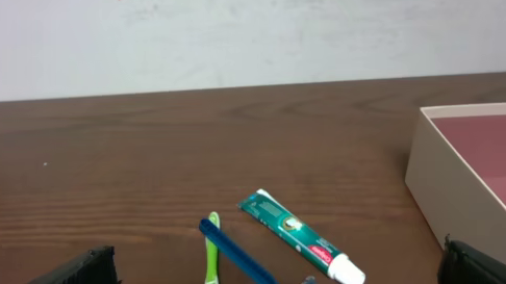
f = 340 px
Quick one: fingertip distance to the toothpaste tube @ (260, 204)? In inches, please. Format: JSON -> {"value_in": 9.4}
